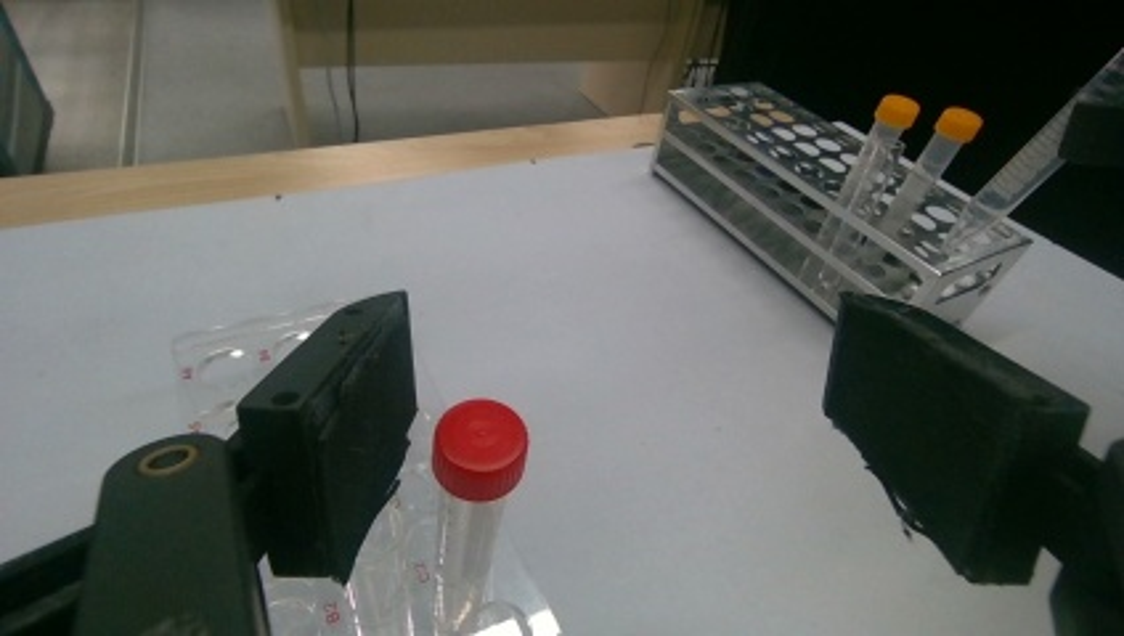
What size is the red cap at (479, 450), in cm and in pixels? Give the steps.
True size ≈ 2.2 cm
Endpoints: (479, 398), (479, 499)
Apparent size = 499 − 398 = 101 px
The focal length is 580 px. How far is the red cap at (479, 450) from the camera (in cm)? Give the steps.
Depth = focal length × true size / apparent size = 580 × 2.2 / 101 = 12.6 cm
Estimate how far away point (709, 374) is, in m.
0.329
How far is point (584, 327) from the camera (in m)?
0.344
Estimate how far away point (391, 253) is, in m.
0.370
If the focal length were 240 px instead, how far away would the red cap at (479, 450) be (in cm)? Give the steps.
Depth = focal length × true size / apparent size = 240 × 2.2 / 101 = 5.2 cm
